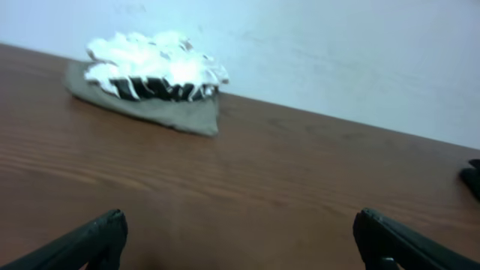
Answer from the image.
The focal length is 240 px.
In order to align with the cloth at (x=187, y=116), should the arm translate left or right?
Left, judging by the image.
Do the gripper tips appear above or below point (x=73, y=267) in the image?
The gripper tips appear above point (x=73, y=267) in the image.
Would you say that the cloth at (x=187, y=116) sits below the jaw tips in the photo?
Nope.
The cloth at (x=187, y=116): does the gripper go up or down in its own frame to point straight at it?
Move down.
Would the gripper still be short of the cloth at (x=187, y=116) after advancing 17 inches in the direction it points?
nope
